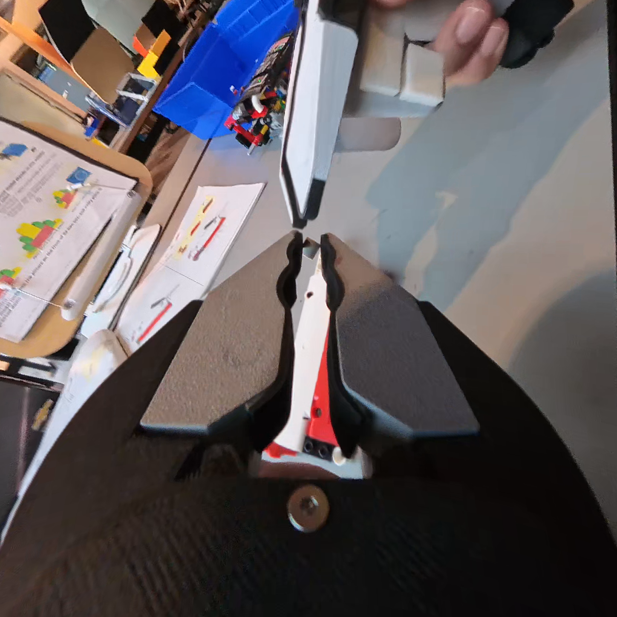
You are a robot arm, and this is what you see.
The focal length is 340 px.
Of the surface at (431,159) and the blue bin at (230,68), the lower depth value goes to the surface at (431,159).
From the lens, the part-built model at (257,112) is about 14.2 inches away.
The distance from the camera to the surface at (456,560) comes out to 1.9 inches.
The distance separating the blue bin at (230,68) and the part-built model at (257,112) is roughly 16.3 inches.
